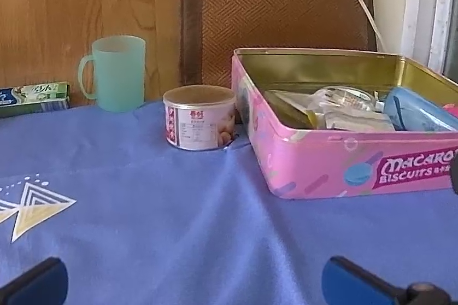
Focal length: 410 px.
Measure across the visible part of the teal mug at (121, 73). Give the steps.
Real size ~ 9.8 cm
Opposite edges: (77, 73), (145, 74)
Size in the image = sqrt((145 - 77)**2 + (74 - 73)**2) = 68 px
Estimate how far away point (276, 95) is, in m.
0.52
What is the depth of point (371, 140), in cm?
32.5
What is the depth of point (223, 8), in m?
0.59
